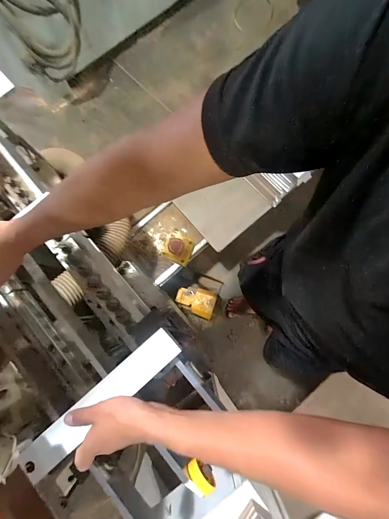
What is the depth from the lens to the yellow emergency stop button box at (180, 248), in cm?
65.5
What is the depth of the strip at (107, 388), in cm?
37.1
